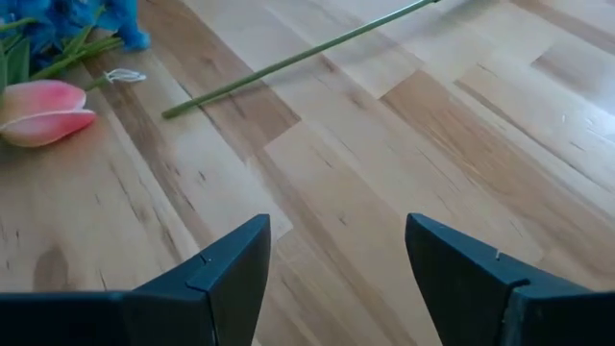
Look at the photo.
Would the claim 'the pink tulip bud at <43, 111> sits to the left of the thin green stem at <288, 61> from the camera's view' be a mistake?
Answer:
No
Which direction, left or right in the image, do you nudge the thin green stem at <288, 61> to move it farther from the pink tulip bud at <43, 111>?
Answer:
Right
